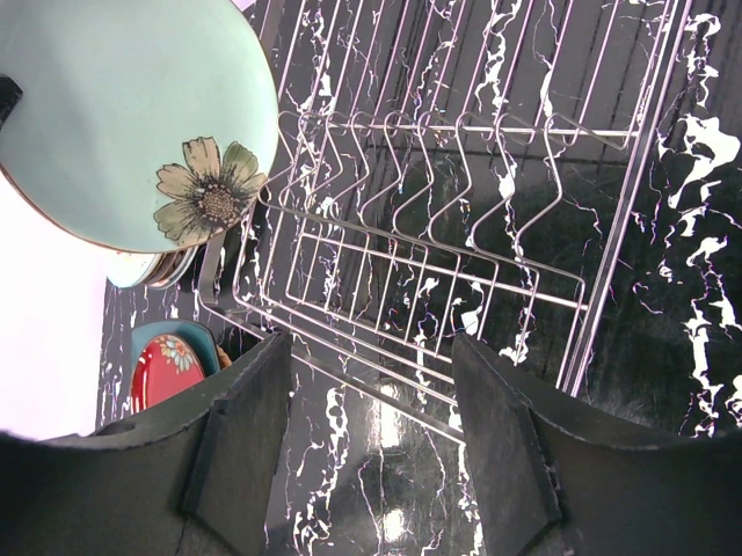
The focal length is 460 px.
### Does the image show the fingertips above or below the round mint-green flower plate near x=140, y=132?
below

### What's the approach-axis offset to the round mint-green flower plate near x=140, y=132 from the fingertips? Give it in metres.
about 0.211 m

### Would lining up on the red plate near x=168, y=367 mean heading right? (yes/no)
no

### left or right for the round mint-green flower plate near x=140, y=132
left

